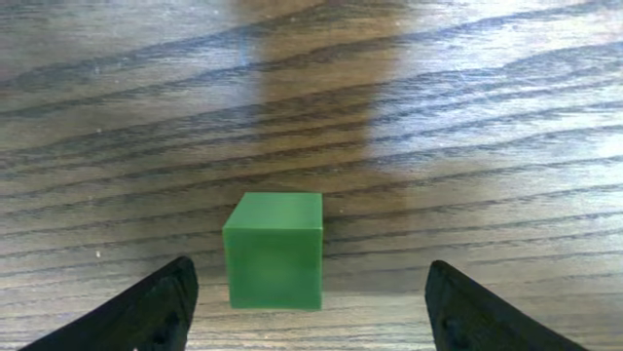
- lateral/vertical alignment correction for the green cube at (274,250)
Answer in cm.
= left: 1.0, then up: 1.7
